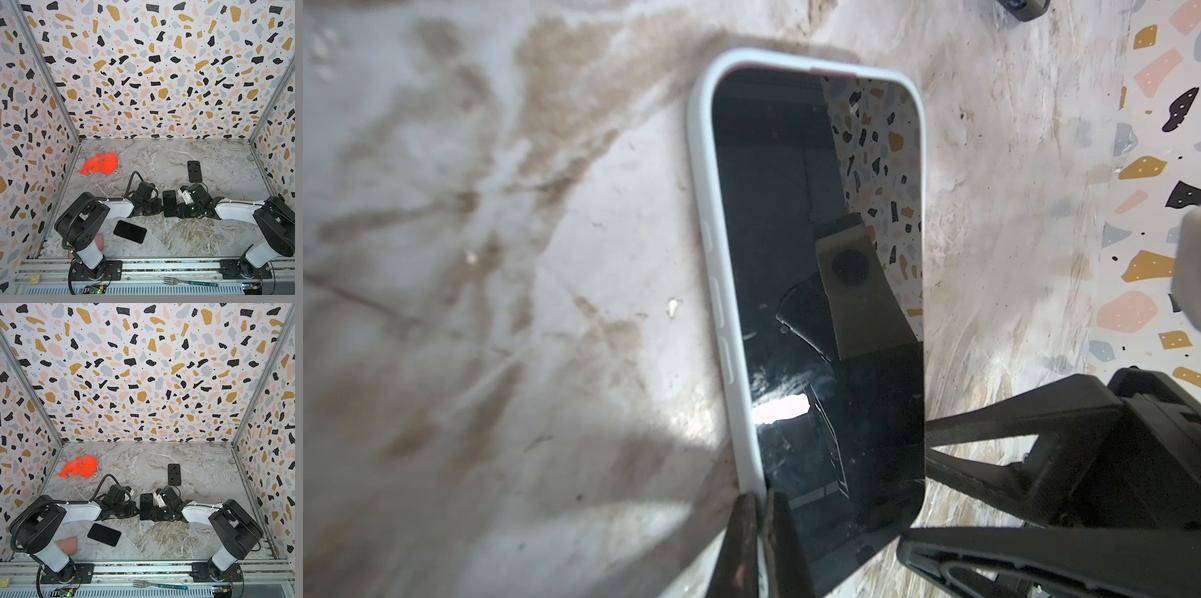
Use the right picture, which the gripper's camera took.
Prompt: How far are the tips of the gripper jaws from the case located at column 707, row 211? (in millimetres) Tell me briefly.
Response: It's 77 millimetres.

